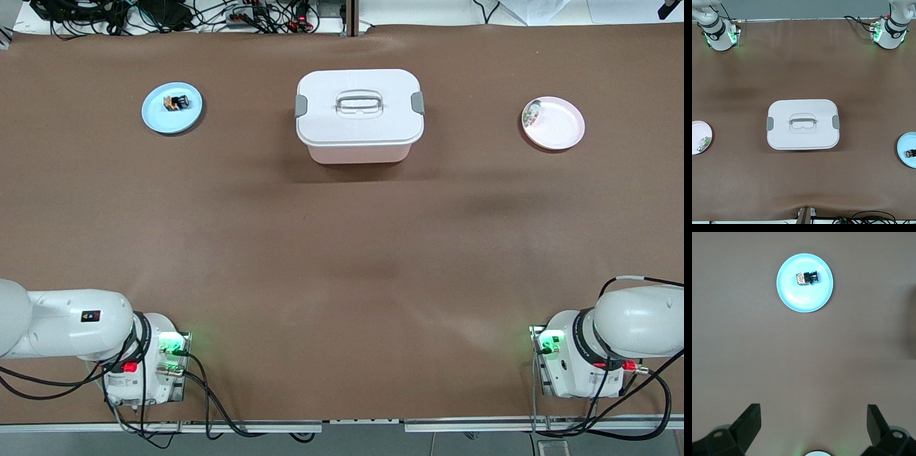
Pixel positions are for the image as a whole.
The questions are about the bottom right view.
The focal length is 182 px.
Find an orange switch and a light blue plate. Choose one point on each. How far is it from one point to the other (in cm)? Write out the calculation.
Orange switch: at (807, 277), depth ~ 57.7 cm
Light blue plate: at (810, 297), depth ~ 60.5 cm
Difference across the image ~ 5.6 cm
Depth difference = 60.5 - 57.7 = 2.8 cm
Total distance = sqrt(difference across the image**2 + depth difference**2) = sqrt(5.6**2 + 2.8**2) = 6.3 cm
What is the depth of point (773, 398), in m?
0.679
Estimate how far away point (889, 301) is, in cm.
60.3
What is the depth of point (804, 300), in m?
0.606
